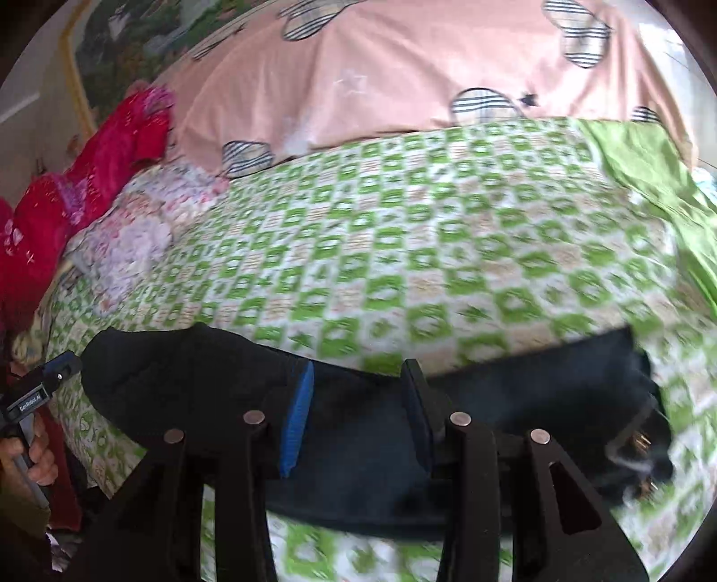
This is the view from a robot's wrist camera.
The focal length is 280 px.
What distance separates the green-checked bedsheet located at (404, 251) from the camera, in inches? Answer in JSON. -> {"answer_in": 12.6}
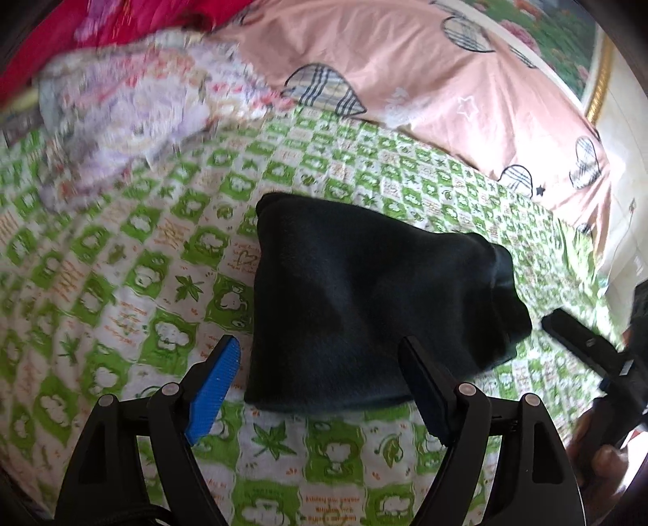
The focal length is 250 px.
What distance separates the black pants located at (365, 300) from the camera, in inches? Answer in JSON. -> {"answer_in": 6.2}
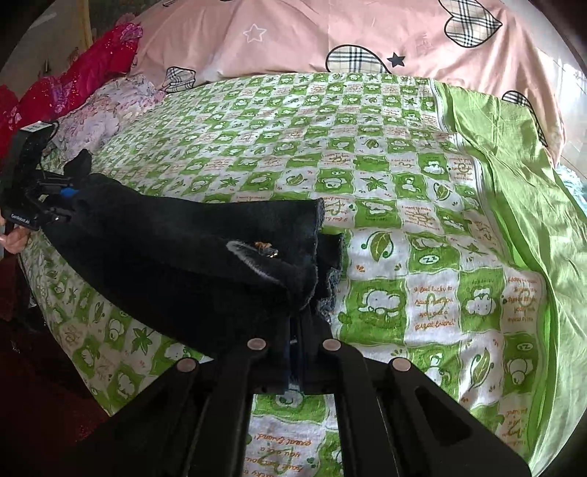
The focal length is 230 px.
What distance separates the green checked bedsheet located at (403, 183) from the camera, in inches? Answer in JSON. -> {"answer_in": 8.4}
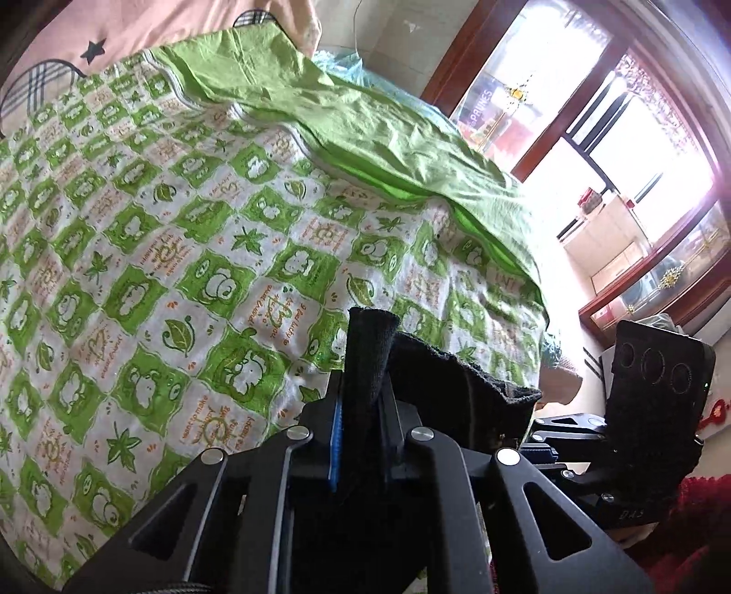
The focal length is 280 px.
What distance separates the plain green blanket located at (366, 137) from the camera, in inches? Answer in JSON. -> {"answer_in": 13.2}
